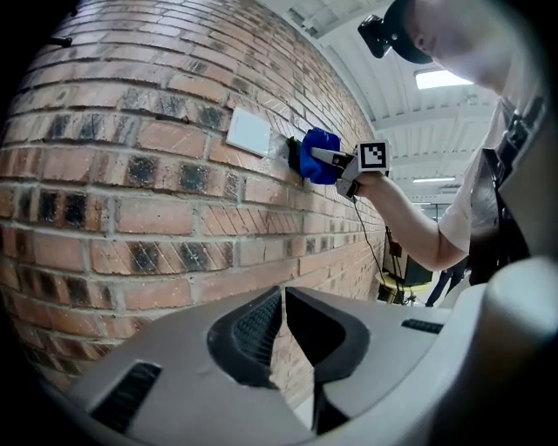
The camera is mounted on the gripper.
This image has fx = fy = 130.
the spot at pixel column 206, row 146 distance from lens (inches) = 7
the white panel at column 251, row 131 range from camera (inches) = 9
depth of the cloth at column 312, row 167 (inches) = 12
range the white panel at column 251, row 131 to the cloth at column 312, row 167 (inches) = 7
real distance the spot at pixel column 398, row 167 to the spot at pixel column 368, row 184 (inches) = 145
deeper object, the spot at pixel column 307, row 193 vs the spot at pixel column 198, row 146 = spot at pixel column 307, row 193
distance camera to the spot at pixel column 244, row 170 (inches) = 9
